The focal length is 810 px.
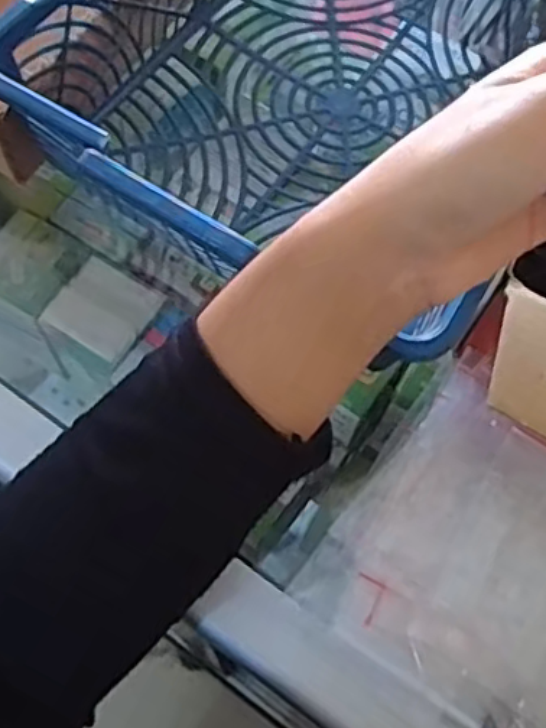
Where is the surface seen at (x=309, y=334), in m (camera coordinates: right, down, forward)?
(0.011, -0.010, 0.249)

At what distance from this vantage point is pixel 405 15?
1.477 ft

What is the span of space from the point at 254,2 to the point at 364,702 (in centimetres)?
36.0

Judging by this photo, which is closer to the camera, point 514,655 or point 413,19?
point 514,655

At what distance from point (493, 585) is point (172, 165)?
9.59 inches

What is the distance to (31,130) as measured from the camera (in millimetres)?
357

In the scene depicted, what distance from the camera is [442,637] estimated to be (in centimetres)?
30.7

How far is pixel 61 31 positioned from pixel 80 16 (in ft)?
0.059

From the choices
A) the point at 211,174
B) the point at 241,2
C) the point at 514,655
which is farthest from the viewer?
the point at 241,2

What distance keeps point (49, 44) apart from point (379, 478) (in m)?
0.237

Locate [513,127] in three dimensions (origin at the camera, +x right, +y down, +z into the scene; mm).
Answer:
(64, -63, 207)

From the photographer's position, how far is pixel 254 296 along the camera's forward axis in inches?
9.78

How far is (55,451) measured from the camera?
0.952 ft

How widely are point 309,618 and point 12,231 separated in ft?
1.129

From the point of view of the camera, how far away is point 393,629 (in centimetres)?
31.2

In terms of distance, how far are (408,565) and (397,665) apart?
3.6 cm

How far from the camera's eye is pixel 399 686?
1.026ft

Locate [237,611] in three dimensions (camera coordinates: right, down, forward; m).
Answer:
(-0.014, 0.095, 0.327)

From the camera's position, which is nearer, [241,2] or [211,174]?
[211,174]

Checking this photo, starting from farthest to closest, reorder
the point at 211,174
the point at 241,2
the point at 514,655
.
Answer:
the point at 241,2, the point at 211,174, the point at 514,655

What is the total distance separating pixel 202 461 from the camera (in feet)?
0.916

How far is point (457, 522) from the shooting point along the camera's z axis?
0.308m
